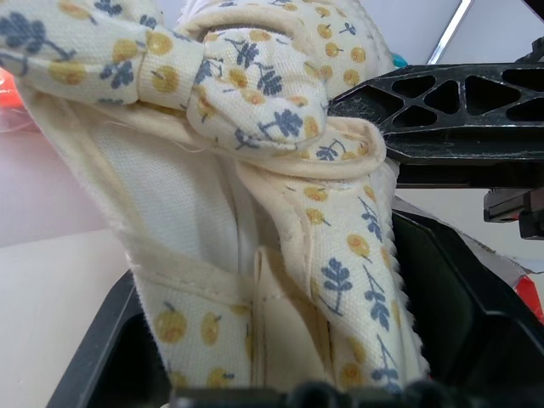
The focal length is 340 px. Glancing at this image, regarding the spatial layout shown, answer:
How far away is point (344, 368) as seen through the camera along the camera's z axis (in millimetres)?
59

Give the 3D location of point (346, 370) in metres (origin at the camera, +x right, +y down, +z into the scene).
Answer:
(0.013, 0.029, 0.058)

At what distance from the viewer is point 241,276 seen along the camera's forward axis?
0.07 meters

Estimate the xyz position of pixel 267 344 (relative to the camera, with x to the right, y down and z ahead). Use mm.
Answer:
(-1, 27, 64)

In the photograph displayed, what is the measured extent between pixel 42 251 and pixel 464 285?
0.926ft

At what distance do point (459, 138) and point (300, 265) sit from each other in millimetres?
50

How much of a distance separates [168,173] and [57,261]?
23.4 cm

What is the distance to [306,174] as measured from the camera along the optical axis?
6.4cm

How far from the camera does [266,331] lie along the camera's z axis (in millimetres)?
64

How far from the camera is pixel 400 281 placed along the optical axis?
7.0 centimetres

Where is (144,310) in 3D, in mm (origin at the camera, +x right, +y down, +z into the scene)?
(-22, 18, 57)

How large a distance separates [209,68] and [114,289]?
48mm

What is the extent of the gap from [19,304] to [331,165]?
0.24 m

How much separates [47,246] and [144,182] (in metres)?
0.24

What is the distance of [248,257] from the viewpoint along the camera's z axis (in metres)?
0.07

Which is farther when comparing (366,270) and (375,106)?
(375,106)

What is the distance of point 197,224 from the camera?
6.7 cm

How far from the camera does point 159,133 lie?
2.44 inches

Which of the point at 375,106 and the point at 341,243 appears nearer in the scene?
the point at 341,243

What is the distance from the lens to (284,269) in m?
0.07
